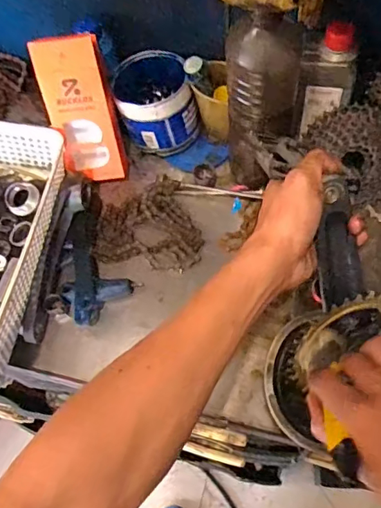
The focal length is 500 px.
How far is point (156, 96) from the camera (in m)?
0.62
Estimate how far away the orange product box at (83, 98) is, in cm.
62.7
